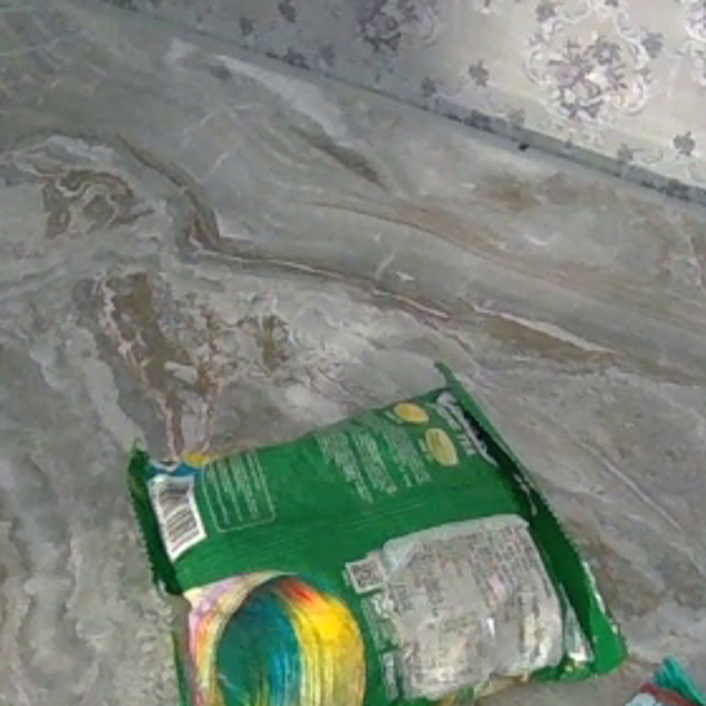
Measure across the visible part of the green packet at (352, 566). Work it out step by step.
Real size: about 14.1 cm
Endpoints: (176, 627), (543, 502)
Size in pixels = sqrt((543 - 176)^2 + (627 - 502)^2) = 388 px
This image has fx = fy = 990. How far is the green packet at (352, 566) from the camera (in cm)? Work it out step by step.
Depth = focal length * real size / size in pixels = 990 * 14.1 / 388 = 36.0 cm
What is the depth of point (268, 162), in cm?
50.1
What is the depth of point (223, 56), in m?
0.547
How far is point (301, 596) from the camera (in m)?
0.321
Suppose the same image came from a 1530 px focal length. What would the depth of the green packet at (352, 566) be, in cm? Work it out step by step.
Depth = focal length * real size / size in pixels = 1530 * 14.1 / 388 = 55.6 cm
